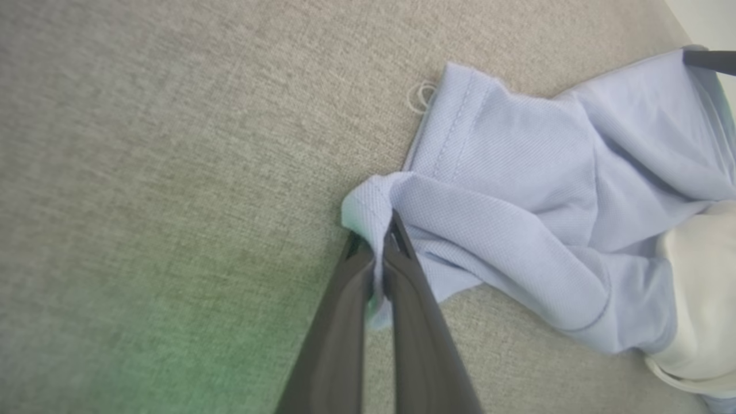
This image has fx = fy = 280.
### What is the depth value of the spot at pixel (506, 210)?
0.097 metres.

### Would you say the spot at pixel (81, 88) is behind the spot at pixel (619, 150), depth-wise, from the camera's view? Write 1 for yes and 0 for no.
0

### Depth to the spot at pixel (215, 89), please.
0.079 metres.

### Checking: how far is the spot at pixel (169, 221) from my camera right now?
0.075 metres.

